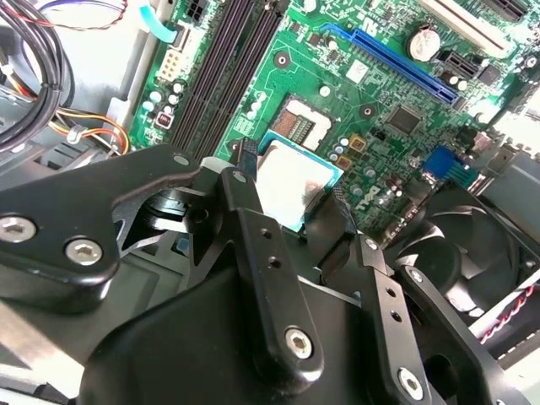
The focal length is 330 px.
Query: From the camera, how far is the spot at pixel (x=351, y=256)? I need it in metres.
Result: The camera is 0.117 m from the spot at pixel (x=351, y=256).
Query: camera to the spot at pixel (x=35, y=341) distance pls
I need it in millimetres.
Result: It's about 58 mm away.
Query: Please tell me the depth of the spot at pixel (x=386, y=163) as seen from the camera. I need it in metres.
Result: 0.271 m, roughly.
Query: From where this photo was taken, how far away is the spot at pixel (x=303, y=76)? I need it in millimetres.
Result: It's roughly 240 mm from the lens.
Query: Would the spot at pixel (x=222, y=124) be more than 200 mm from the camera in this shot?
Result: yes
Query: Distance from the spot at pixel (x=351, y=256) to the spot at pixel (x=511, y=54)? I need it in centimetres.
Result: That's roughly 22.0 cm.
